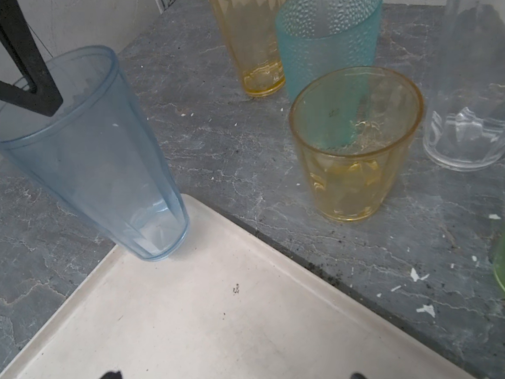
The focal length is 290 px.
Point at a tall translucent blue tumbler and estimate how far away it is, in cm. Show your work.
Location: (90, 153)
Edge pixels: (64, 202), (139, 108)
Size in pixels = √((139 − 64)² + (202 − 108)²) = 120 px
True size ≈ 6.7 cm
Distance from the camera = focal length × true size ÷ size in pixels = 290 × 6.7 ÷ 120 = 16.2 cm
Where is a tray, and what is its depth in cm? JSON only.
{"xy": [235, 343], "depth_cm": 22.8}
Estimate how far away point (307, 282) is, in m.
0.233
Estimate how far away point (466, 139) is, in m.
0.223
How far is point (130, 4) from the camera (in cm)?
63.2
